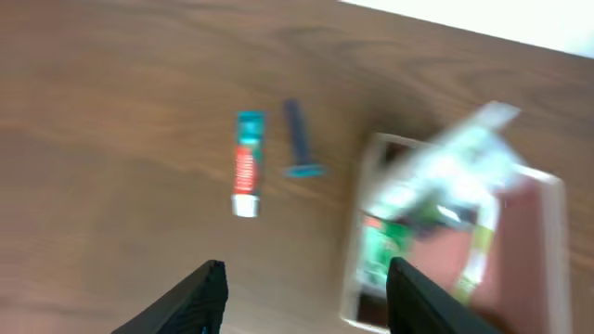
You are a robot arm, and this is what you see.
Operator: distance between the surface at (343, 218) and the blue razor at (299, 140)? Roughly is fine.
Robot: 5 in
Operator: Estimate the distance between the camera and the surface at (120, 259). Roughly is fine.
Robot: 14 in
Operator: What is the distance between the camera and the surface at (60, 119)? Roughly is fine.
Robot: 16 in
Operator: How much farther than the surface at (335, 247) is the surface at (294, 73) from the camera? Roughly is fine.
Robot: 3 in
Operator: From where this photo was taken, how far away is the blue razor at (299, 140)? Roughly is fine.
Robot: 16 in
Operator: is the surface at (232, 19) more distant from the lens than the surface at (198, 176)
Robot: Yep
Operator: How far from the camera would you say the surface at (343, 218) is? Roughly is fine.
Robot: 15 in
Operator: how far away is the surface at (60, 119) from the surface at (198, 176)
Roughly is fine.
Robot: 8 in
